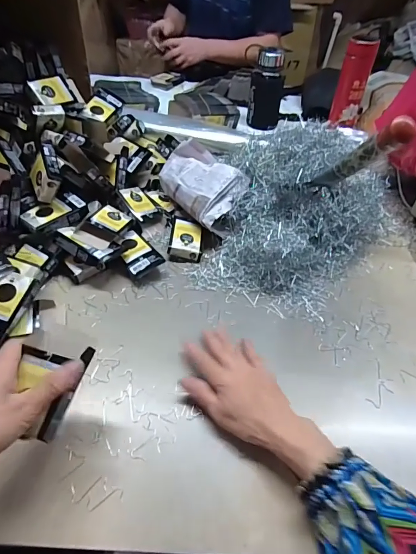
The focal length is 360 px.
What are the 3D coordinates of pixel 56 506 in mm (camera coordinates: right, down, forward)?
(-144, 219, 348)

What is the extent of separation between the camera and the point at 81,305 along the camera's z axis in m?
0.52

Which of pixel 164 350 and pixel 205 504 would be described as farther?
pixel 164 350

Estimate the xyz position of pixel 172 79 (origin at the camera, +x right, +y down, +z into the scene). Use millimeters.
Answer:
(-109, -614, 1133)

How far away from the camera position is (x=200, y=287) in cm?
55.5

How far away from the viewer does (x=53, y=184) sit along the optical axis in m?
0.53

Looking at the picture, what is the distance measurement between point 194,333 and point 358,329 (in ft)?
0.76

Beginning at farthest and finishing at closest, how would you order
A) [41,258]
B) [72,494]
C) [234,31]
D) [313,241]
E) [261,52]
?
[234,31] > [261,52] > [313,241] > [41,258] > [72,494]

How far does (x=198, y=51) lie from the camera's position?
115.7 cm

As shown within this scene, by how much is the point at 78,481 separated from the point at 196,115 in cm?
75.8

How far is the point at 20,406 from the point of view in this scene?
285 mm

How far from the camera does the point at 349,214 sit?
59.4cm

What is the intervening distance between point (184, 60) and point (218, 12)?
8.82 inches

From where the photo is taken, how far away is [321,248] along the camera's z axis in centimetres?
59.1

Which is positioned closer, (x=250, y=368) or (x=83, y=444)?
(x=83, y=444)

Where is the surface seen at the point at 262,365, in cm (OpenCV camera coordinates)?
(6.7, 10.9, 44.7)

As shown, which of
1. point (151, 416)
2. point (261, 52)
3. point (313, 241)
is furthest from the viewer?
point (261, 52)

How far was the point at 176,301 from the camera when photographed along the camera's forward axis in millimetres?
536

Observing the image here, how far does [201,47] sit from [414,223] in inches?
34.91

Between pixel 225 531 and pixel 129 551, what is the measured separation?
0.09 metres

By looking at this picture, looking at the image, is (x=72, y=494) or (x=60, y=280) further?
(x=60, y=280)

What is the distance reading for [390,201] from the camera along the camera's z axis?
0.75m

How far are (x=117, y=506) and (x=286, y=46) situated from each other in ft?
7.96
